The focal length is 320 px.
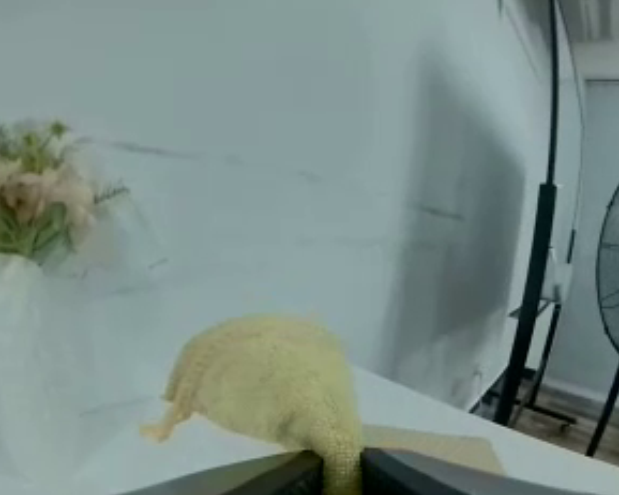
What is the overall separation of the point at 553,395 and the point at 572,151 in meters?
1.921

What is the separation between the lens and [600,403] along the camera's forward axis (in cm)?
167.1

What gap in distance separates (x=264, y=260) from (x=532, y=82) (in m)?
2.234

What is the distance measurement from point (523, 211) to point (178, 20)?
207.3cm

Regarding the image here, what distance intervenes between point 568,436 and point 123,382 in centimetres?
223.6

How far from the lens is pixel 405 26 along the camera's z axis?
2.265ft

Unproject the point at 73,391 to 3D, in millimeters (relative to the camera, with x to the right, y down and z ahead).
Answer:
(-281, 160, 318)

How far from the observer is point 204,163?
1.363 feet

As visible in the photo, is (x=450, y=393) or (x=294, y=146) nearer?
(x=294, y=146)

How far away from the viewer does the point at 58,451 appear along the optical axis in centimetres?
25.0

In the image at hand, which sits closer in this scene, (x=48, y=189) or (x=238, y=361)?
(x=238, y=361)

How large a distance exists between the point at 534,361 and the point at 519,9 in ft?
7.956

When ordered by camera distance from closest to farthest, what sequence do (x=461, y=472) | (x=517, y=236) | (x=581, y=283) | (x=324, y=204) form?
(x=461, y=472) < (x=324, y=204) < (x=517, y=236) < (x=581, y=283)

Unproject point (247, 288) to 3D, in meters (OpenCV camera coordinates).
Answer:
(-0.094, 0.060, 0.482)

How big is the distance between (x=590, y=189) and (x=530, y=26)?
1.276m

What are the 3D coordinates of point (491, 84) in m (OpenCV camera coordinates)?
(0.723, -0.686, 1.147)

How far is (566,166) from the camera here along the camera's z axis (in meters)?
2.072

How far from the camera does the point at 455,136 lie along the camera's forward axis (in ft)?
3.069

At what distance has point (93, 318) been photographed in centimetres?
33.5

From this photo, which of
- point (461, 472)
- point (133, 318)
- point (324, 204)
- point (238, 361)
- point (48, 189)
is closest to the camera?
point (461, 472)

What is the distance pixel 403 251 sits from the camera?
78.9 cm

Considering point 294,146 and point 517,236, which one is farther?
point 517,236

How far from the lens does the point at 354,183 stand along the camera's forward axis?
625 mm
